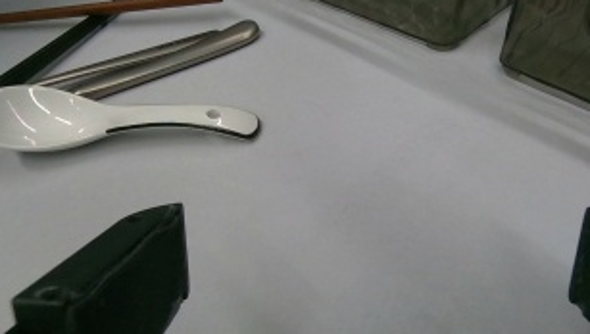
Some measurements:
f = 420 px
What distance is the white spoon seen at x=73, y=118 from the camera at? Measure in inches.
About 8.3 in from the camera.
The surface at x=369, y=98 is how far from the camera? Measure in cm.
20.2 cm or so.
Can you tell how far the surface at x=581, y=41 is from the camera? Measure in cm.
Estimated at 16.3 cm.
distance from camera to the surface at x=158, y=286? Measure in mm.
Its depth is about 75 mm.
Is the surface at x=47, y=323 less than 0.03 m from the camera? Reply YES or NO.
NO.
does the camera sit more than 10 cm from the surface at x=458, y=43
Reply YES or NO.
YES.
